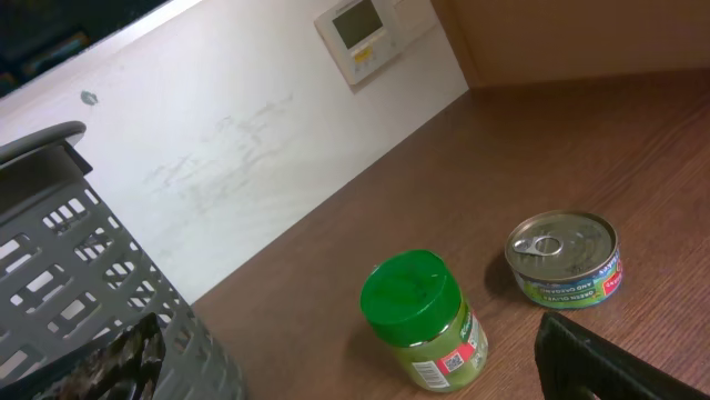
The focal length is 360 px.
Measured at the fingertips, my distance to the jar at pixel column 419, row 316 is 14.0 centimetres.
The remaining forward travel before the fingers are even with the metal can at pixel column 563, row 245 is 16.2 centimetres.
The arm's lateral step to align the jaws with the metal can at pixel column 563, row 245 is 15.9 centimetres to the right.
